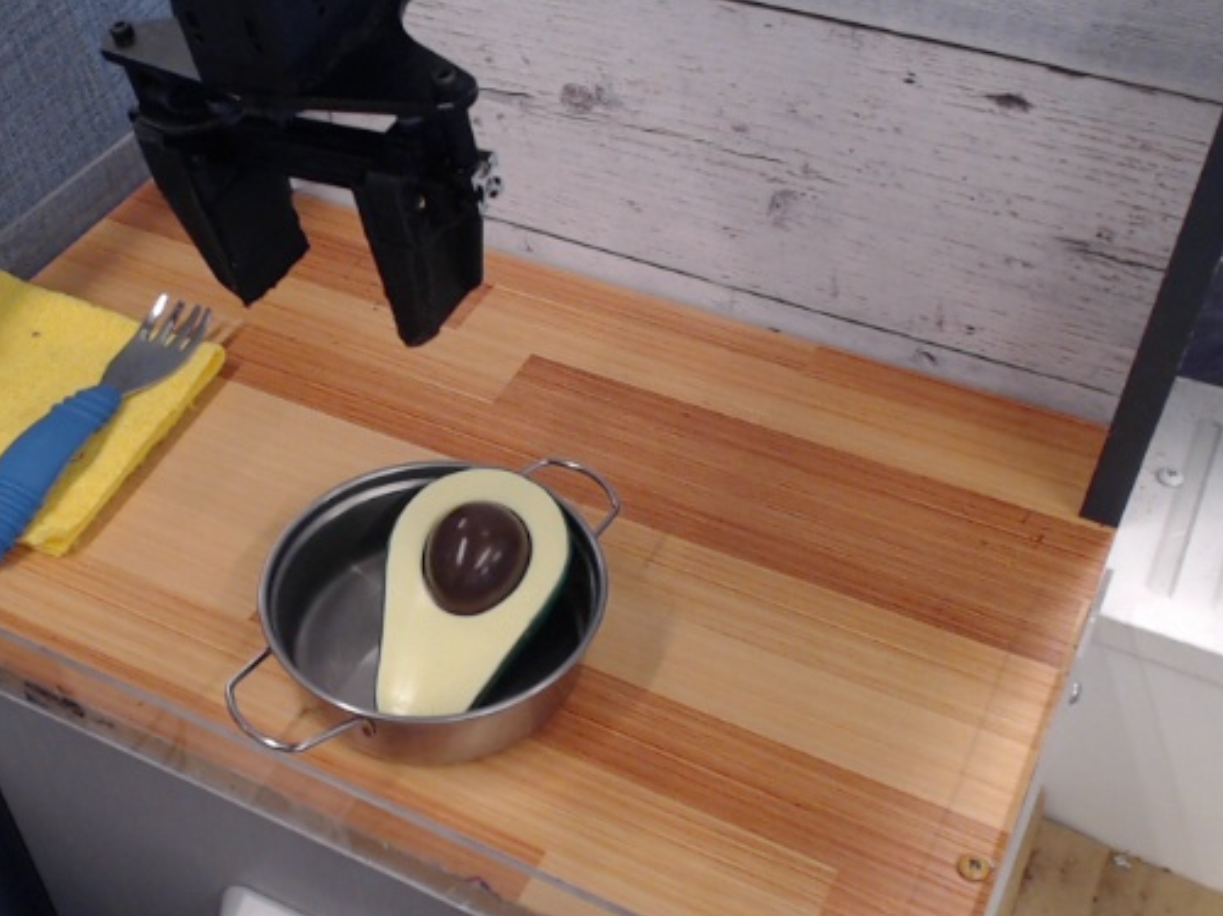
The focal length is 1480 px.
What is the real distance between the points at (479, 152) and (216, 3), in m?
0.062
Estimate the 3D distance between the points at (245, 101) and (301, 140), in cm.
2.0
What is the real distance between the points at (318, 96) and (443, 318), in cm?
6.4
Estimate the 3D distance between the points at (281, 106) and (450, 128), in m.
0.038
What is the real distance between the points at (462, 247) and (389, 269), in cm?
2.5
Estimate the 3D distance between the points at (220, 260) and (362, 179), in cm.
6.4
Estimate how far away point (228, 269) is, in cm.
37.1
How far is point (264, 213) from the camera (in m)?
0.375
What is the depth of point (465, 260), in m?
0.354
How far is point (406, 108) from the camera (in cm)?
30.3
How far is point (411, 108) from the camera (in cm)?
30.3
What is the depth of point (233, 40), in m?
0.310
